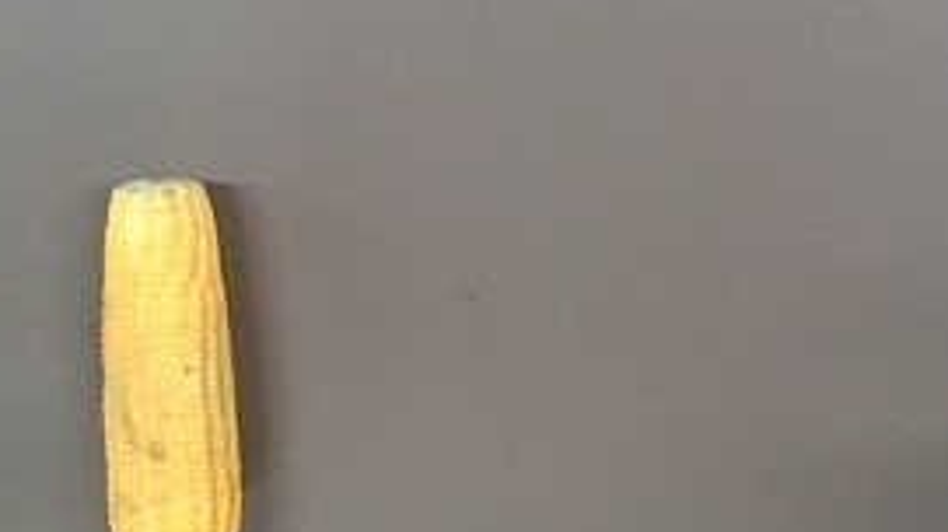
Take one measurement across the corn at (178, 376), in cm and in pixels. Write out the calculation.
Real size ≈ 4.7 cm
Endpoints: (107, 379), (233, 375)
Apparent size = √((233 - 107)² + (379 - 375)²) = 126 px
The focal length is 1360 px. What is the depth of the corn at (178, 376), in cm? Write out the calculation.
Distance from the camera = focal length · real size / apparent size = 1360 · 4.7 / 126 = 50.7 cm
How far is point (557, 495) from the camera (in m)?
0.563
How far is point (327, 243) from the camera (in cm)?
55.2
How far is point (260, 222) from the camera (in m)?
0.551
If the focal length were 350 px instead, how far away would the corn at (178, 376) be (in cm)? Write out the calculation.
Distance from the camera = focal length · real size / apparent size = 350 · 4.7 / 126 = 13.1 cm
